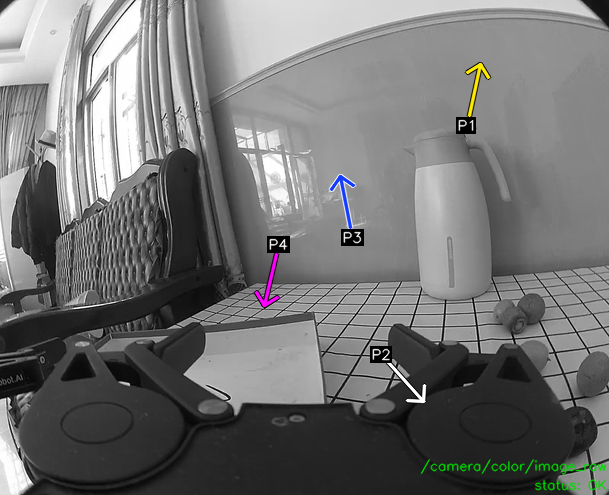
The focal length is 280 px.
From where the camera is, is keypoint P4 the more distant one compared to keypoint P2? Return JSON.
{"estimate": true}

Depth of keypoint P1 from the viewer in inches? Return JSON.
{"estimate_in": 15.2}

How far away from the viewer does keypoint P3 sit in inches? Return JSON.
{"estimate_in": 23.9}

